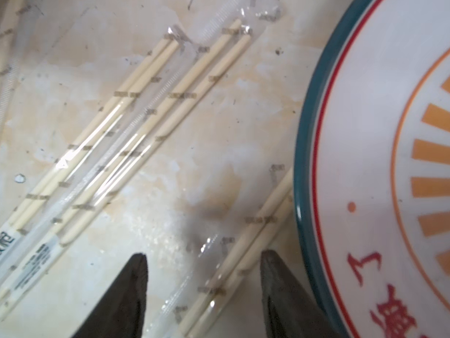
**How far in front of the tool tip does the lone packaging near column 187, row 293 sit along the gripper's axis, ignoring sideways offset?**
1.2 centimeters.

**How far is the disposable chopsticks near column 247, row 240 beyond where the jaws currently end, along the gripper axis?**
2.0 centimeters.

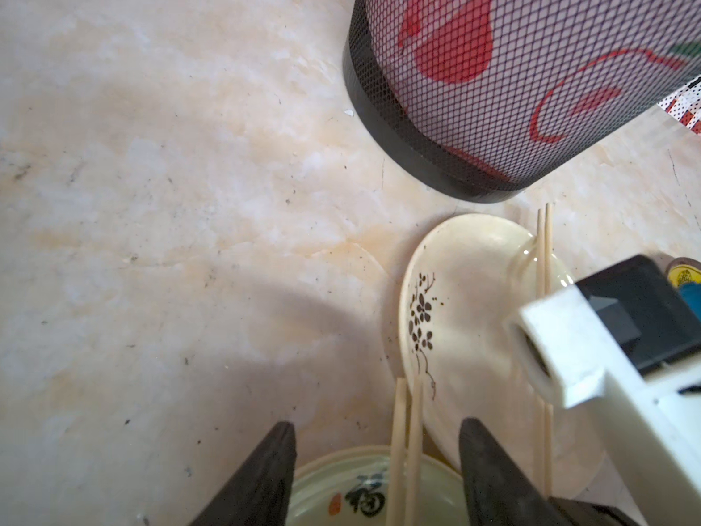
**How far in front of the tool tip does the cream flower plate near column 453, row 302 sit along the gripper's axis, ignoring sideways offset?**
8.8 centimeters.

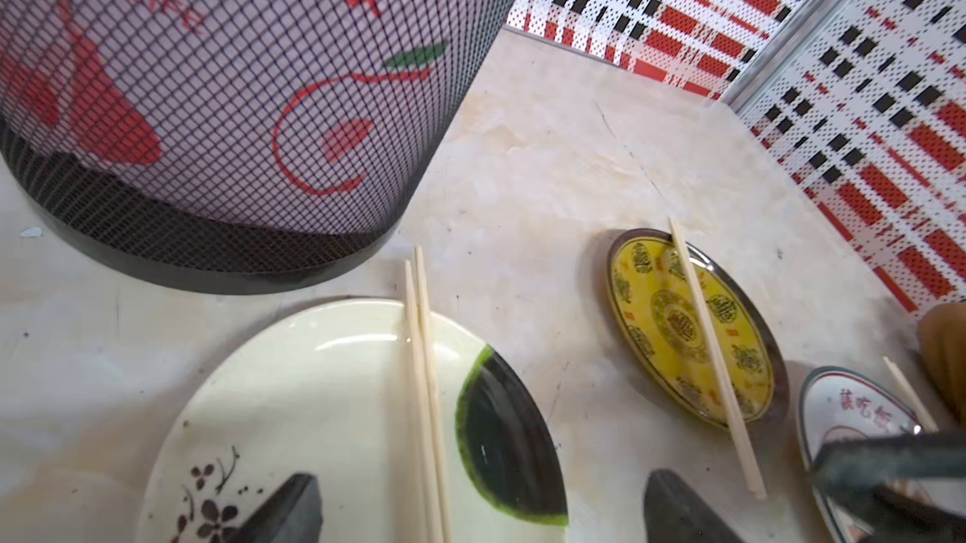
**How far in front of the tool tip does the cream plate near column 290, row 386 sit along the gripper's axis, ignoring sideways offset?**
7.0 centimeters.

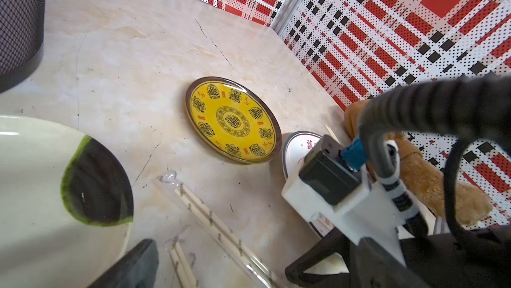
**How far in front of the tool tip does the green-edged plate near column 13, row 186 sit along the gripper's axis, ignoring sideways offset?**
4.9 centimeters.

